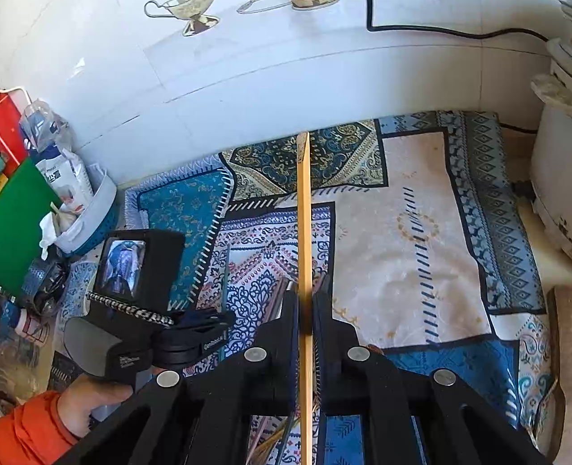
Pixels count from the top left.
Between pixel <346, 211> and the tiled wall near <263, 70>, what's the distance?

roughly 21.5 centimeters

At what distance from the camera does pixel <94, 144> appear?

roughly 44.8 centimeters

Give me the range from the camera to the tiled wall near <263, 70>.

roughly 31.4 centimeters

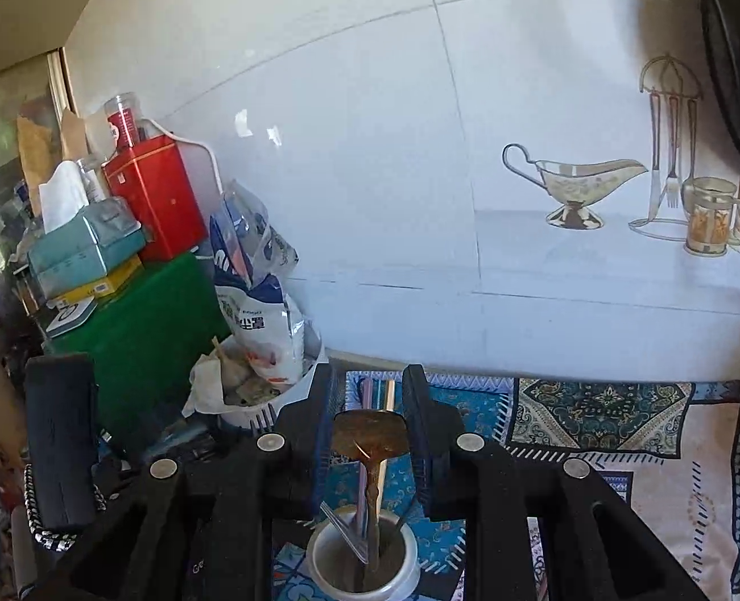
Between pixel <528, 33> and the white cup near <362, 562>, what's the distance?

roughly 47.4 centimeters

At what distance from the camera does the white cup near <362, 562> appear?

roughly 25.6 centimeters

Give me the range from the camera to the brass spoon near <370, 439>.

roughly 11.5 centimeters

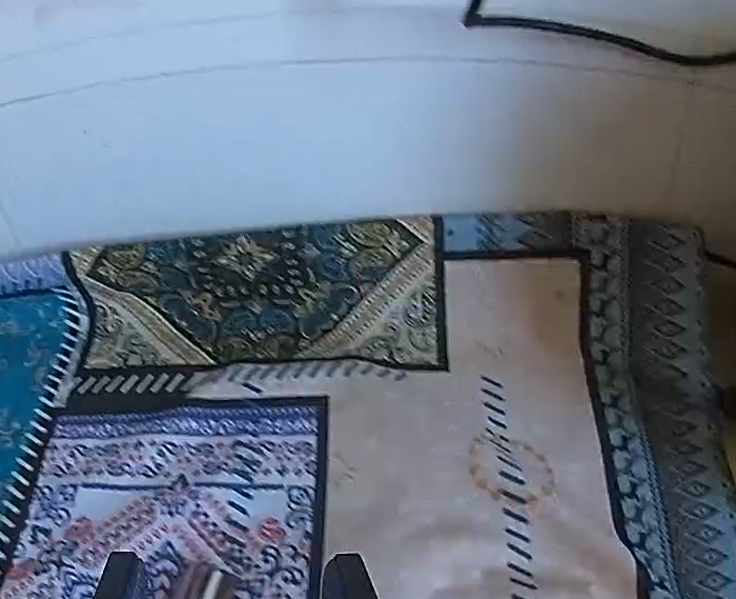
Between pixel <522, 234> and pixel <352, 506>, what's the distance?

roughly 19.7 centimeters

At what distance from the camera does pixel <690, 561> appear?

roughly 30.1 centimeters

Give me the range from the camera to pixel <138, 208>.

roughly 39.6 centimeters

